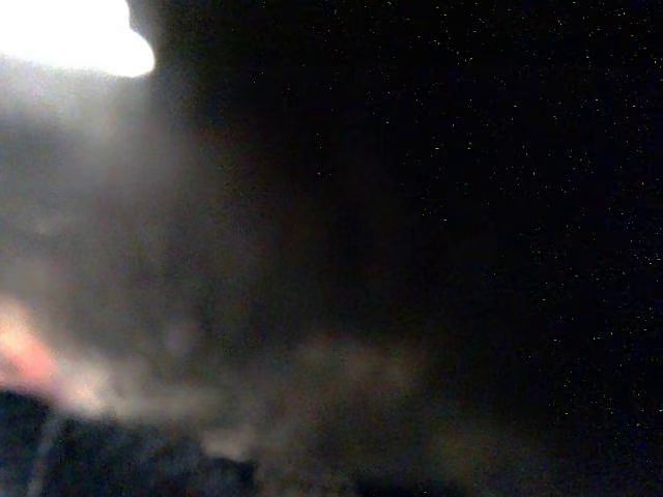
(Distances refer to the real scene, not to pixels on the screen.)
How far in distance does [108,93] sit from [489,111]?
2.53 inches

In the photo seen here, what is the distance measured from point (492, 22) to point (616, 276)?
0.047 m

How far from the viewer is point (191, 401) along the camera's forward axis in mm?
75

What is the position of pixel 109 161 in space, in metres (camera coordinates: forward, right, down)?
(0.071, -0.037, -0.014)

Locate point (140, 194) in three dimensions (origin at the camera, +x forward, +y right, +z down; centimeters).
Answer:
(7.0, -3.2, -0.8)

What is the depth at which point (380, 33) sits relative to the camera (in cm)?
6.8

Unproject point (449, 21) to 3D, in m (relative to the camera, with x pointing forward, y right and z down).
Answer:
(0.073, 0.020, -0.038)

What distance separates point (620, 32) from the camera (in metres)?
0.056

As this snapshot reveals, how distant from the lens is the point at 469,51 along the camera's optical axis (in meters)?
0.072

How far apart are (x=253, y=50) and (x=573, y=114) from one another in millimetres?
52

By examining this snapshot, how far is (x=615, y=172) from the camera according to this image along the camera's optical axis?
69mm

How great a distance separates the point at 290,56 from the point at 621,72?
49 mm

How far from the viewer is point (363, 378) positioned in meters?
0.064

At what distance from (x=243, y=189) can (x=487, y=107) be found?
0.147 ft

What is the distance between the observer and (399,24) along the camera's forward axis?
0.226 feet

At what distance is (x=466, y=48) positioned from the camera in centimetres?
7.2

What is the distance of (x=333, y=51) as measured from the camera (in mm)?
66
